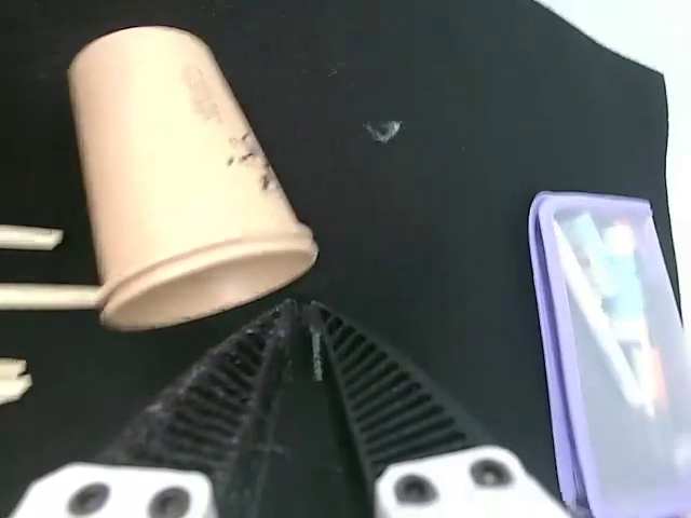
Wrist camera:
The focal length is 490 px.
1. Which of pixel (309, 479) and the purple box at (615, 324) is at the greater distance from the camera?
The farther one is the purple box at (615, 324).
2. What's the distance to pixel (421, 384) from the camera position?
Estimated at 10.2 centimeters.
3. Given pixel (263, 142) and pixel (504, 137), return the one farther from the camera.
Pixel (504, 137), I'd say.
4. Depth reading at pixel (361, 389)?
About 10.3 centimeters from the camera.
5. What's the z-distance of pixel (570, 395) from the camera?
Roughly 28.2 centimeters from the viewpoint.
6. what is distance of pixel (636, 400) to the camera
The depth is 32.0 centimeters.
